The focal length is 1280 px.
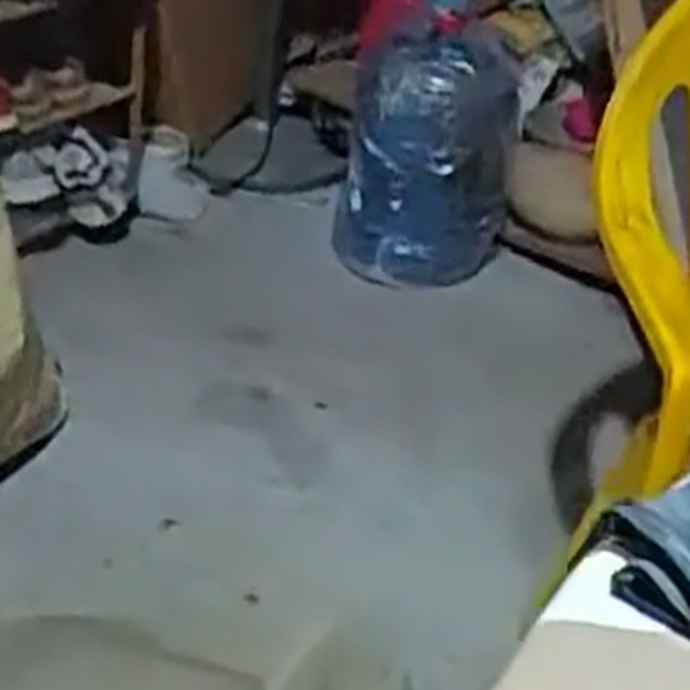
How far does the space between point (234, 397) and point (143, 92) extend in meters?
0.840

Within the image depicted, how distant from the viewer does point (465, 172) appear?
238.4cm

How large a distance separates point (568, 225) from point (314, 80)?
71.3 cm

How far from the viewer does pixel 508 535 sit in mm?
2037

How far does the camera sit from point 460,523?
2.042 metres

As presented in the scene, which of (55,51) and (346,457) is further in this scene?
(55,51)

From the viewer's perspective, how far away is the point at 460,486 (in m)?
2.041

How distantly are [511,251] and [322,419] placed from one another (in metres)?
0.619

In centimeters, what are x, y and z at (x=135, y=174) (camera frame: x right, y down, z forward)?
(-42.2, -34.3, 256.7)

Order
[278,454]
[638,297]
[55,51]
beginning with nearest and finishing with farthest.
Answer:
1. [638,297]
2. [278,454]
3. [55,51]

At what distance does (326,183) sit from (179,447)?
33.95 inches

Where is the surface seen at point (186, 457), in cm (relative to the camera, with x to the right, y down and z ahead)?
(-25.3, 17.9, 204.0)

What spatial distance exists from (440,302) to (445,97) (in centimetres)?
37.9

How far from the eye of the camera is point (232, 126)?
2.844 m

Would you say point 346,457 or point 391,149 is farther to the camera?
point 391,149

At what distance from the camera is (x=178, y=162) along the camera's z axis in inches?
103.03

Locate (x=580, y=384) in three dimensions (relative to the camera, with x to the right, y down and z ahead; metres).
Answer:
(0.402, 0.067, 2.202)

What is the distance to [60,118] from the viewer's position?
235.0 centimetres

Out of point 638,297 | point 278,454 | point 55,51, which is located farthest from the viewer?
point 55,51

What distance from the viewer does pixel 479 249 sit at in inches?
95.85

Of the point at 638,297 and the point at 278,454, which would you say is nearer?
the point at 638,297

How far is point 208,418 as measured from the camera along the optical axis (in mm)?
2038

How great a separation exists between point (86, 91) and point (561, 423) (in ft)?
3.464
